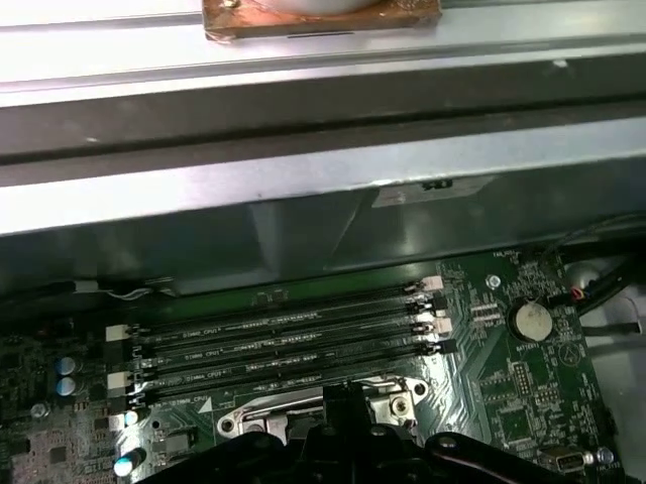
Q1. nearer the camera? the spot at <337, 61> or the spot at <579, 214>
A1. The spot at <579, 214>

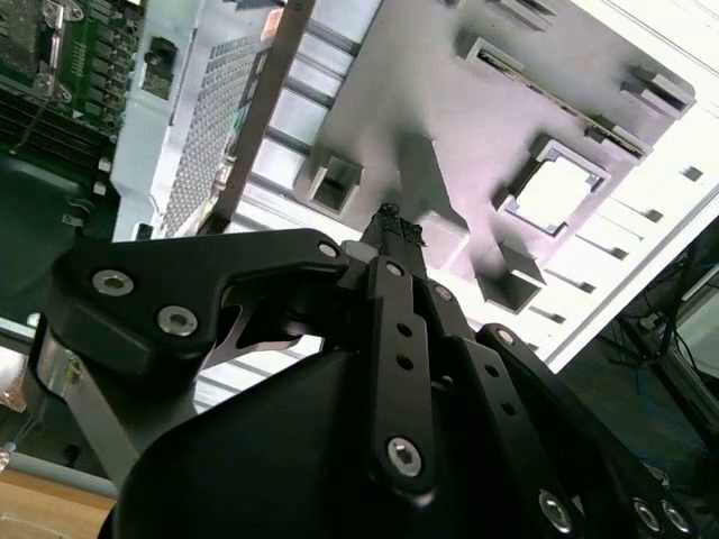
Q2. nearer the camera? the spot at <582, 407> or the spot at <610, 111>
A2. The spot at <582, 407>

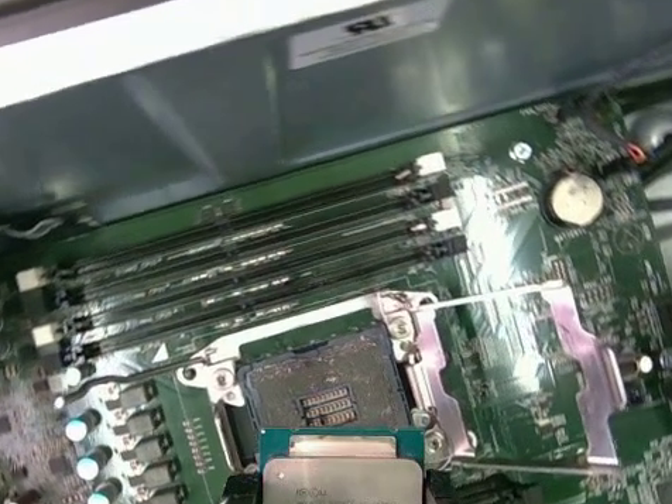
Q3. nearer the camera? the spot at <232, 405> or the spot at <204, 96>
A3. The spot at <204, 96>

